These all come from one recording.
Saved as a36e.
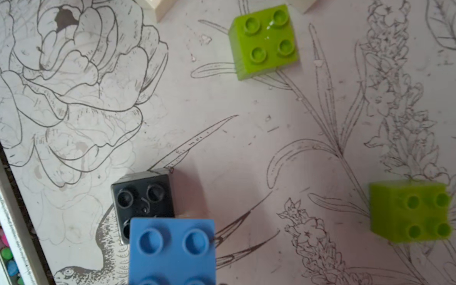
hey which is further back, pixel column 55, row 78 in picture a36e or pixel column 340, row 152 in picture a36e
pixel column 340, row 152 in picture a36e

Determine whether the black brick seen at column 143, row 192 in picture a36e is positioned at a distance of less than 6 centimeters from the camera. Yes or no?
no

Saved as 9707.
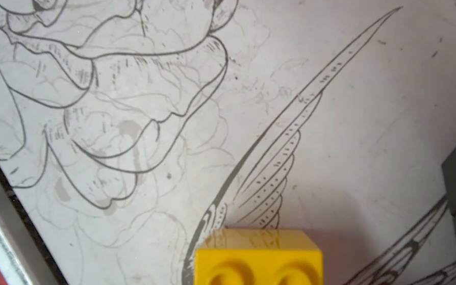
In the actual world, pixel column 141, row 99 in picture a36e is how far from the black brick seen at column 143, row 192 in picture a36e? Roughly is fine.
7 centimeters

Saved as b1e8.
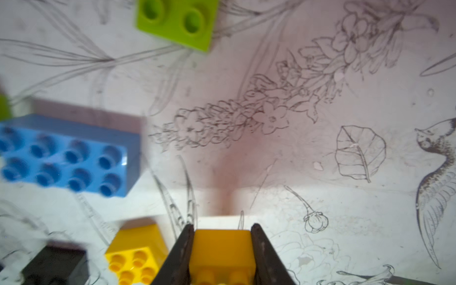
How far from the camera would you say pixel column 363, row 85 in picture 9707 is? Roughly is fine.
12 centimeters

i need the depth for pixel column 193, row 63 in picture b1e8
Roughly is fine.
9 centimeters

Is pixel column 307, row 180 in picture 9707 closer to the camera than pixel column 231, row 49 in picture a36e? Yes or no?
yes

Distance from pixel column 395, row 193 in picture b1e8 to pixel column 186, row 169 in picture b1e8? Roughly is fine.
16 centimeters

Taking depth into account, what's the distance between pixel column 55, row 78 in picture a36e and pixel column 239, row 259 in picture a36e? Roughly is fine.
17 centimeters

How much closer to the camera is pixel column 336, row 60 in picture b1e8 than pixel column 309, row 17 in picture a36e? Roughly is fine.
9 centimeters

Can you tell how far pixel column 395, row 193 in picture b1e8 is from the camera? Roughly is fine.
13 centimeters

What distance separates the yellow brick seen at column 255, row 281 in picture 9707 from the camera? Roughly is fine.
9 centimeters

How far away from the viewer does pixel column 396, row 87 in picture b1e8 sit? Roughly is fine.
10 centimeters

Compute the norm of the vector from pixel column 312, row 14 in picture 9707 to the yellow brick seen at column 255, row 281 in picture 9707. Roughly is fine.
9 centimeters

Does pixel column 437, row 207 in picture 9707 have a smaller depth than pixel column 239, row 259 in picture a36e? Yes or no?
yes

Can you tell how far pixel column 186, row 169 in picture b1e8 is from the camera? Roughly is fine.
11 centimeters

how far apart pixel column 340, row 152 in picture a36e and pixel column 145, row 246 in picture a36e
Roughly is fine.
15 centimeters

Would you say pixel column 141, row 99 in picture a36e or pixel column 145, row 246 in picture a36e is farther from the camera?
pixel column 141, row 99 in picture a36e

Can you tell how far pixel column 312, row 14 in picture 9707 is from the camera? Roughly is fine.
12 centimeters

